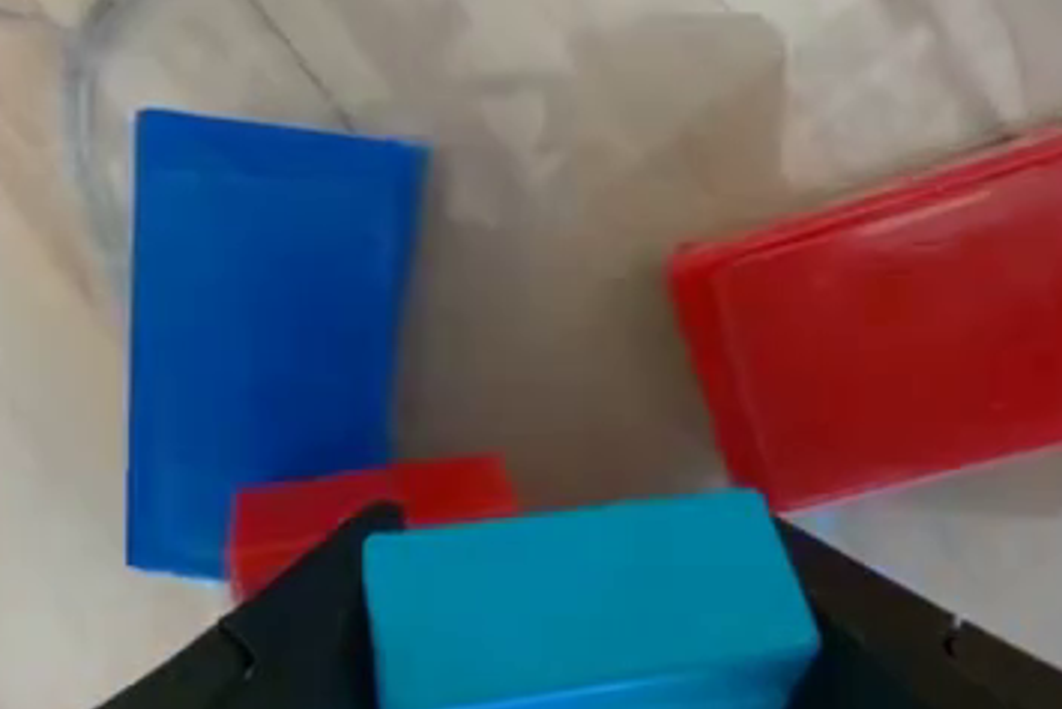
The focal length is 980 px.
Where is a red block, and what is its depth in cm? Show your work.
Location: (1024, 306)
Edge pixels: (954, 163), (1026, 450)
Size in the image = sqrt((1026 - 954)^2 + (450 - 163)^2) = 296 px
Actual size ≈ 3.4 cm
Depth = focal length * actual size / size in the image = 980 * 3.4 / 296 = 11.3 cm
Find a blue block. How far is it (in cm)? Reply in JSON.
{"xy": [596, 641], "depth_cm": 7.4}
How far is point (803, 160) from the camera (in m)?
0.126
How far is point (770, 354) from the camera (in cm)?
11.3
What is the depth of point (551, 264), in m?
0.135
